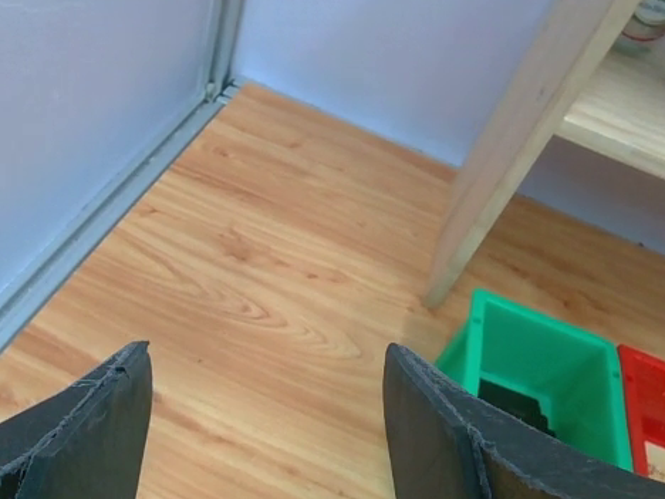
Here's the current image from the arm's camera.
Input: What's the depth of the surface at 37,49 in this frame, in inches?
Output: Roughly 16.0 in
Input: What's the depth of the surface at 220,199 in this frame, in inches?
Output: Roughly 23.7 in
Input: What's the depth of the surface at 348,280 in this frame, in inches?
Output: Roughly 22.6 in
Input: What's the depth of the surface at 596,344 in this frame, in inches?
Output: Roughly 19.3 in
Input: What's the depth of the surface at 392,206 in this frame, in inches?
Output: Roughly 26.5 in
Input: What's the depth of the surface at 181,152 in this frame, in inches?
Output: Roughly 25.5 in
